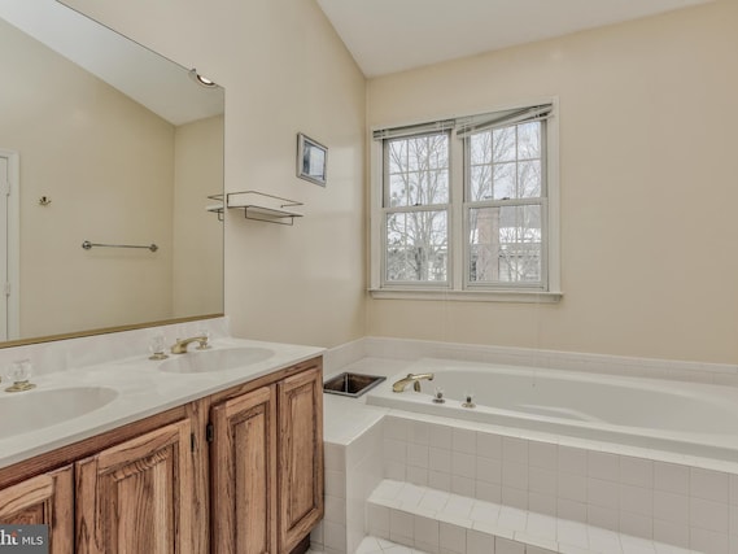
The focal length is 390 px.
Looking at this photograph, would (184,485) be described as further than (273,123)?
No

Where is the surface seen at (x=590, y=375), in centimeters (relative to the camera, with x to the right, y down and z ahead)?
(144, 64, 254)

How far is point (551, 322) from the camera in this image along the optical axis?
9.09 feet

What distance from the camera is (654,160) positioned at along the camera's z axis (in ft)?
8.15

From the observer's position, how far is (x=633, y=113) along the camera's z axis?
253cm

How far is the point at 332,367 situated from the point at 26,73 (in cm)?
220

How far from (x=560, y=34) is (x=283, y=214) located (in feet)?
7.58

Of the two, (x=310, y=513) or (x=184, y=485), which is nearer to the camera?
(x=184, y=485)

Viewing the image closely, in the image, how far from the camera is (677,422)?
7.11 feet

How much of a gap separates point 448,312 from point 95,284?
2337mm

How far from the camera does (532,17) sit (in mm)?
2612

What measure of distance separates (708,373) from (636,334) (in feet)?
1.42

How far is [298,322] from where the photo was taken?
246cm

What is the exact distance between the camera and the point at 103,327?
142cm

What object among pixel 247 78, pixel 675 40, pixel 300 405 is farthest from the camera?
pixel 675 40

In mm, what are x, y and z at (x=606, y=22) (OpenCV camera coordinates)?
(1572, -1682, 2577)

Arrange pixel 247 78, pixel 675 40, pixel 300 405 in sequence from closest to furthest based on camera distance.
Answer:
1. pixel 300 405
2. pixel 247 78
3. pixel 675 40

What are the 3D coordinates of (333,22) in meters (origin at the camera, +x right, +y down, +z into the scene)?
(-0.25, -1.82, 2.81)

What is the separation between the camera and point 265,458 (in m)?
1.33

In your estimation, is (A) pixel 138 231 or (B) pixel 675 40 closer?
(A) pixel 138 231

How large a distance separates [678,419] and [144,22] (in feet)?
10.6

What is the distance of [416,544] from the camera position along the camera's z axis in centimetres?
171

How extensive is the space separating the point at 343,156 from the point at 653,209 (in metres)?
2.14
